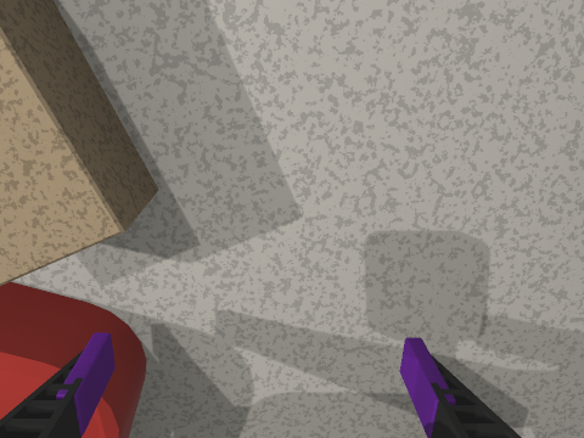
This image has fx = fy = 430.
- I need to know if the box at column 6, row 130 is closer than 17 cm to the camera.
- yes
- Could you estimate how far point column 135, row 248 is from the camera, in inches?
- 6.2 in
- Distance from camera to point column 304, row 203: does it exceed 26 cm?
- no
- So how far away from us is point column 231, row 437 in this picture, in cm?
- 19.2 cm
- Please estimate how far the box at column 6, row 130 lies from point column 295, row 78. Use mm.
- 83 mm
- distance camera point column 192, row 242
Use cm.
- 15.8 cm
